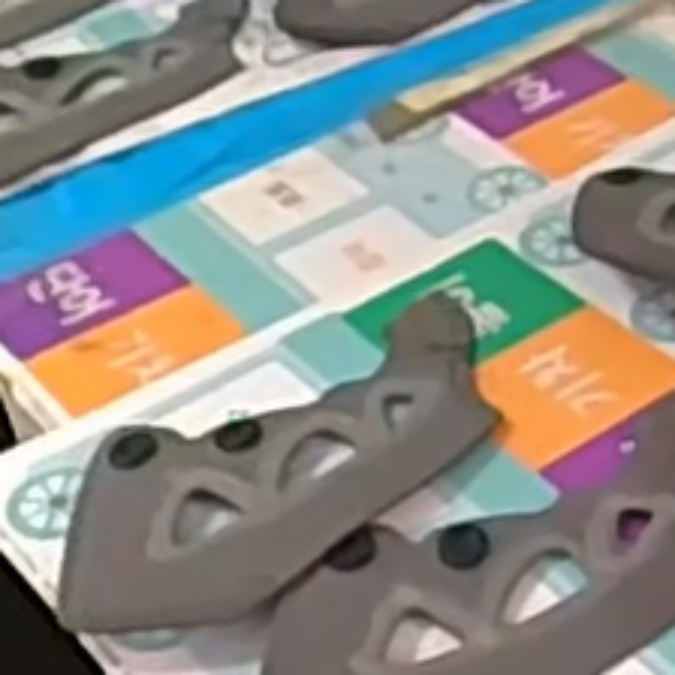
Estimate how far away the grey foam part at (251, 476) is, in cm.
77.1
